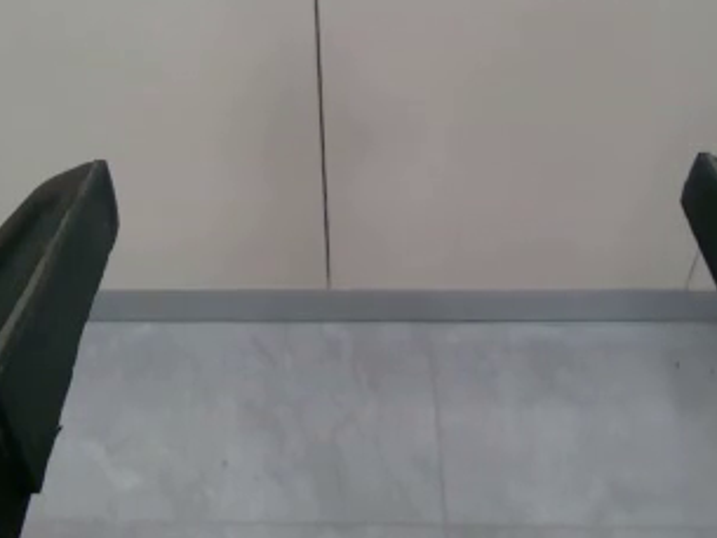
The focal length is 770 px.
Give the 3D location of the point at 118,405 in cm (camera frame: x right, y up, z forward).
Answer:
(-29.6, -16.7, 94.9)

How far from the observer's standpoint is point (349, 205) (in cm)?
83.9

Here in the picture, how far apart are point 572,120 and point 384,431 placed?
16.69 inches

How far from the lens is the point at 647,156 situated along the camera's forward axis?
0.79 meters

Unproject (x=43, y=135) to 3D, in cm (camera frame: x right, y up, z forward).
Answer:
(-31.9, 13.6, 75.8)

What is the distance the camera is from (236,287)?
36.43 inches

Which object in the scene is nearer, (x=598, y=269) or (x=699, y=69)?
(x=699, y=69)

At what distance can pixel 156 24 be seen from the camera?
678 mm

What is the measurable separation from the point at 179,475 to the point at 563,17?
0.64m

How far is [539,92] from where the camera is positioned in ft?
2.41

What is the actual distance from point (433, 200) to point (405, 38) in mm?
201

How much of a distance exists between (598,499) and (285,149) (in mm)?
517

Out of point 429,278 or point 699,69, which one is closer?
point 699,69

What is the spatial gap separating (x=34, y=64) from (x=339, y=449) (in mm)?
536

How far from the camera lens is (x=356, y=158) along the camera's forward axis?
0.79 m

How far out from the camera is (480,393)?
0.96 m

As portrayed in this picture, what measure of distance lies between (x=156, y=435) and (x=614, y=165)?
1.994ft

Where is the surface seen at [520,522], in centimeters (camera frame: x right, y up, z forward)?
(17.6, -27.5, 84.9)

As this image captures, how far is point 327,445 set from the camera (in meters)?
0.92

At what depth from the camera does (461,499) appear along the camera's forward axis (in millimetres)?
869
